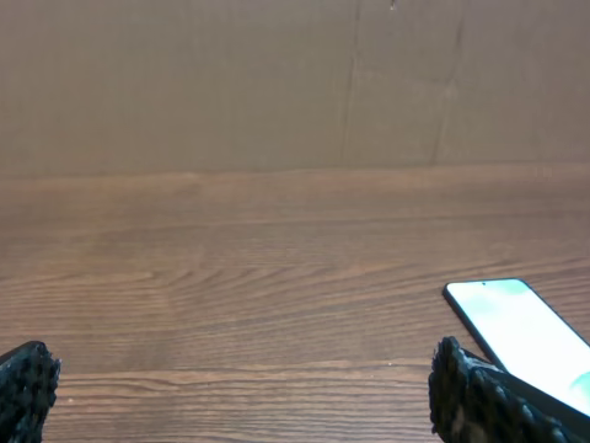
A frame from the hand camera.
lens-to-phone distance - 0.303 metres
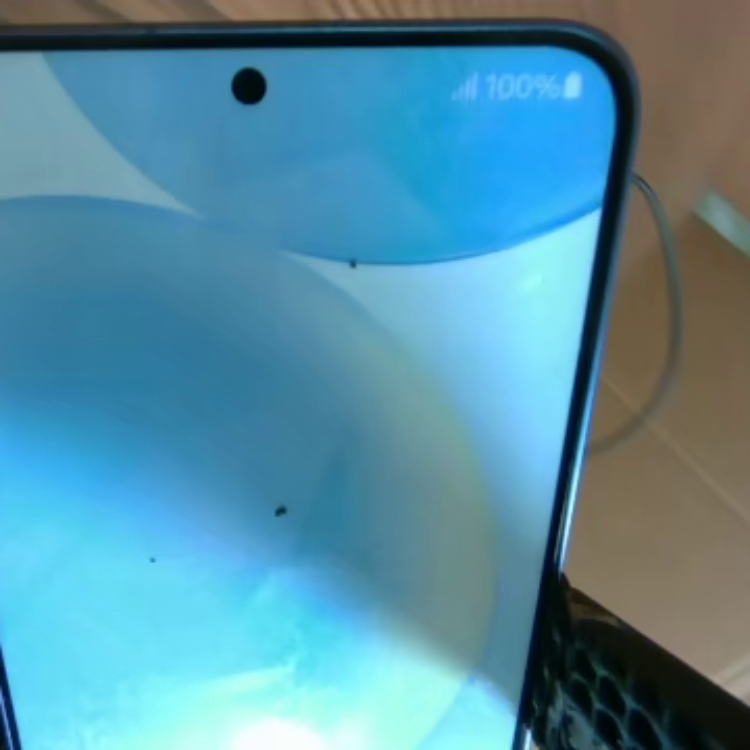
lens-to-phone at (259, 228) distance - 0.073 metres
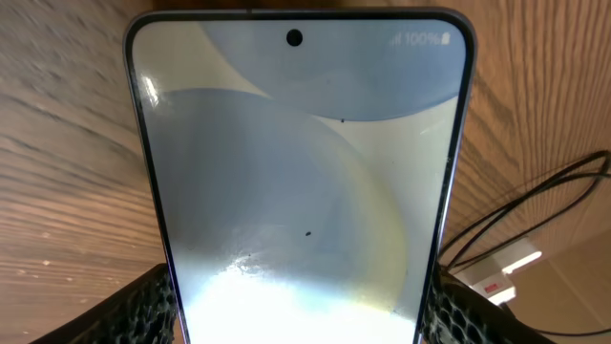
lens-to-phone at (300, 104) distance - 0.070 metres
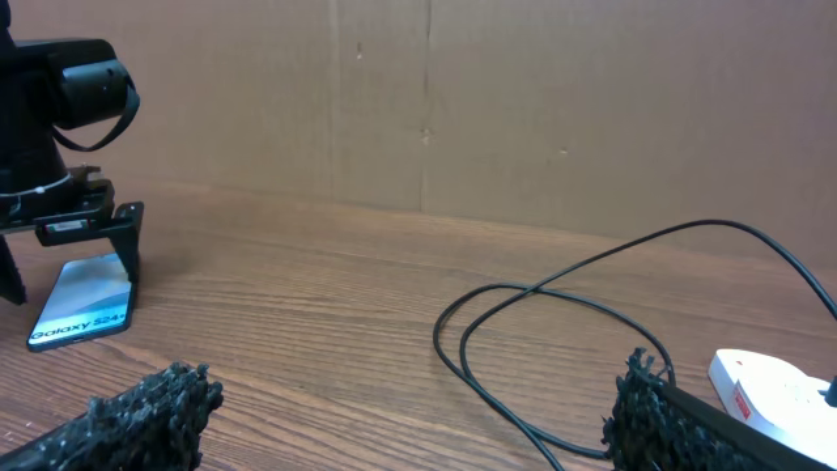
lens-to-phone distance - 0.405 metres
